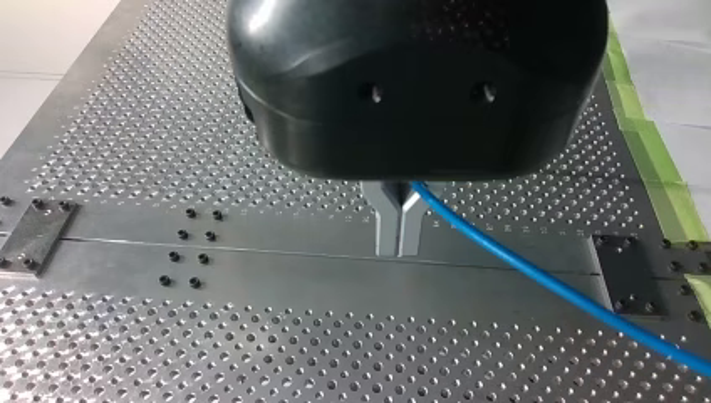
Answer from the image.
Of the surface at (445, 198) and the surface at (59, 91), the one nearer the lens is the surface at (445, 198).
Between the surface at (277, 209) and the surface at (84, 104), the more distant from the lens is the surface at (84, 104).
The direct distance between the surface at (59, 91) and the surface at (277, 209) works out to 0.390 m.
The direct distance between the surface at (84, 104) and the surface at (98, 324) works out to 0.356 m.
